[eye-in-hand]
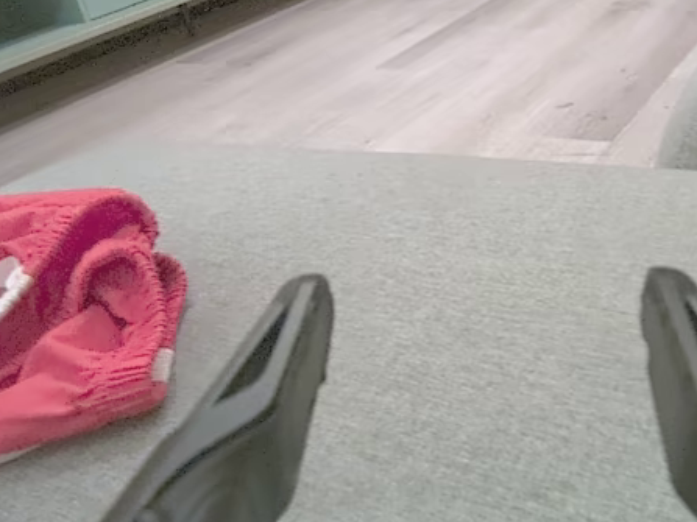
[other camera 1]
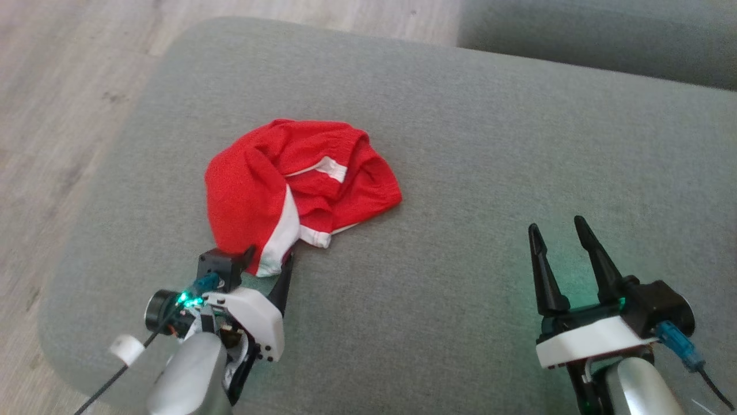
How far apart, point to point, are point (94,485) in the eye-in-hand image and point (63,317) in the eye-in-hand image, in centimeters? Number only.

7.6

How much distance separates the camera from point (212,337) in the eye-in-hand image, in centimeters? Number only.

29.6

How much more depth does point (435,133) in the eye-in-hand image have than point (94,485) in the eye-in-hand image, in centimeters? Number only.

117.4

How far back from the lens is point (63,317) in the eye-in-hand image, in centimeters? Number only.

29.9

